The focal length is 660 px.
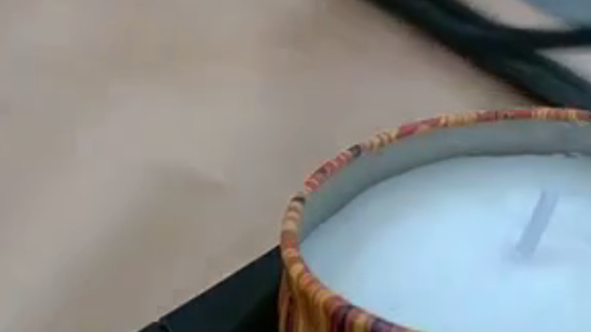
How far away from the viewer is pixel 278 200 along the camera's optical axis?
50.4cm

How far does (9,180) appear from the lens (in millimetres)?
451

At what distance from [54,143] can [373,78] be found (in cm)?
27.5

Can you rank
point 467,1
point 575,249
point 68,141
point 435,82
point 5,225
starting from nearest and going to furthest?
point 575,249 < point 5,225 < point 68,141 < point 435,82 < point 467,1

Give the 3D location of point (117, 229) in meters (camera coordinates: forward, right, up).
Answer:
(0.454, -0.109, -0.040)

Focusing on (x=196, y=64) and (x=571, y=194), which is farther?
(x=196, y=64)

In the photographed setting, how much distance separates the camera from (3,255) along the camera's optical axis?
0.425m

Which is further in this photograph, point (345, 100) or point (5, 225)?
point (345, 100)

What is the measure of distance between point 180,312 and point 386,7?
2.076 feet

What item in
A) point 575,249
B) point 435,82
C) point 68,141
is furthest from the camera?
point 435,82

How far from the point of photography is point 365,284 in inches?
3.19

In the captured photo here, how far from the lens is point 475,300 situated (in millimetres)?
75

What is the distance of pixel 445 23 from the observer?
0.669 m

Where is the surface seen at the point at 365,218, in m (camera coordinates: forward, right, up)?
(0.092, 0.010, -0.007)

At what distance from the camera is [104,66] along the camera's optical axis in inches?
20.55

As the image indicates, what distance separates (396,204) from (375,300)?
0.018 metres

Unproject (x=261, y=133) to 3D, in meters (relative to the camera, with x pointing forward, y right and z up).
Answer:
(0.535, -0.023, 0.026)

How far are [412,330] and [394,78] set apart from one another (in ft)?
1.896

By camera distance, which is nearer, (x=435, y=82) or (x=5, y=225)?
(x=5, y=225)

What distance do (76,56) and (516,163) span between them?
18.50 inches

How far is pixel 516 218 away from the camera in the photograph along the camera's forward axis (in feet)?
0.282

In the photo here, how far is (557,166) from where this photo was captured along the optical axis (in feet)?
0.306

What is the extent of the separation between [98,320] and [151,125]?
0.486 feet
